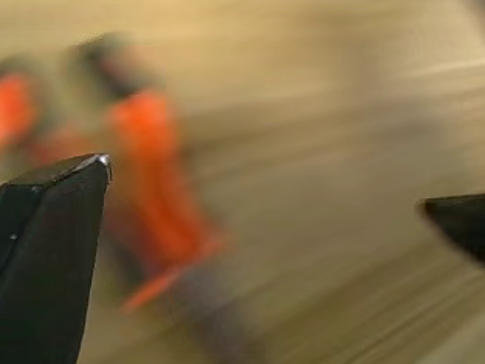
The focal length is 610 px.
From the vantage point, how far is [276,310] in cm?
24.2

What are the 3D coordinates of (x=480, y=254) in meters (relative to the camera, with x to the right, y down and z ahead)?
(0.081, 0.025, 0.207)

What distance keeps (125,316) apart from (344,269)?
107mm

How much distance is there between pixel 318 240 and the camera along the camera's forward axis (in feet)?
0.889

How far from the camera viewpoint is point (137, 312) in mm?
208

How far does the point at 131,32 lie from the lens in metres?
0.263

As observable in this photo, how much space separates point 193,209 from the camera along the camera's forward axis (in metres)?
0.239

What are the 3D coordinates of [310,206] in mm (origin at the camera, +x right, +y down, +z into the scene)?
(31, 11, 278)

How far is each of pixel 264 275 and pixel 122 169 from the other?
2.74 inches

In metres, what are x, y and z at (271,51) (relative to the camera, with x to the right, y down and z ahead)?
(0.015, -0.067, 0.310)

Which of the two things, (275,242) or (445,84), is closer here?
(275,242)

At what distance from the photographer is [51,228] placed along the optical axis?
8.2 cm

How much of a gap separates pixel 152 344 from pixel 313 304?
75 mm

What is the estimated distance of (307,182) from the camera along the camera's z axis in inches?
11.17

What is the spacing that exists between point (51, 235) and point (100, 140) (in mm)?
153

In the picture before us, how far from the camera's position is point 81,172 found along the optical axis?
3.80 inches

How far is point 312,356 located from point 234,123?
0.104 meters

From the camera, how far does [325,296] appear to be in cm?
26.0

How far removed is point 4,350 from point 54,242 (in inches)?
0.67
